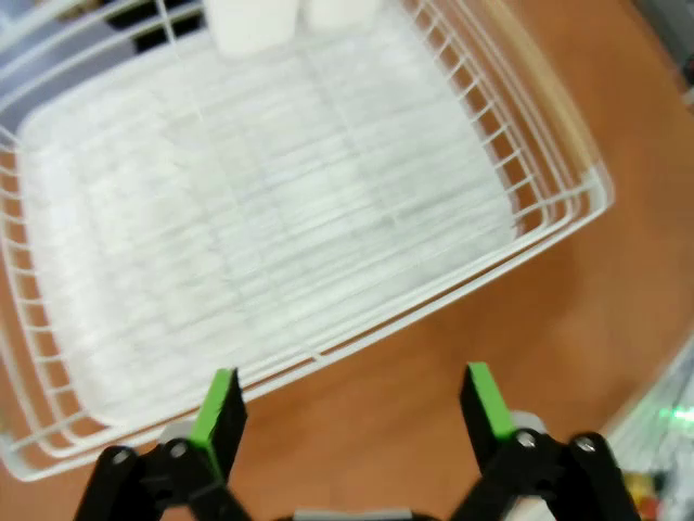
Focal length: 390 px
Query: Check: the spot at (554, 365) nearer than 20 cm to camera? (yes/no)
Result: No.
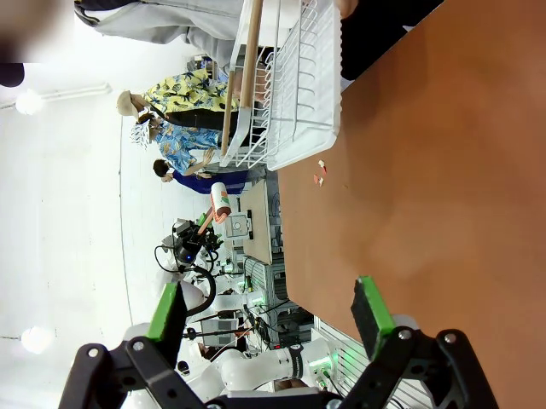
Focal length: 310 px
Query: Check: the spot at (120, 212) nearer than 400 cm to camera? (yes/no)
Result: Yes.
